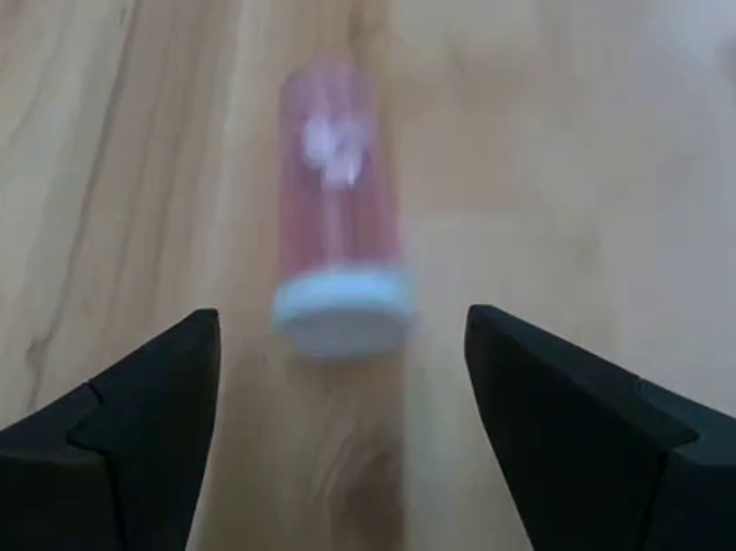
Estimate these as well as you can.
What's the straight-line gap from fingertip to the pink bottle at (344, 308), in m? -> 0.008
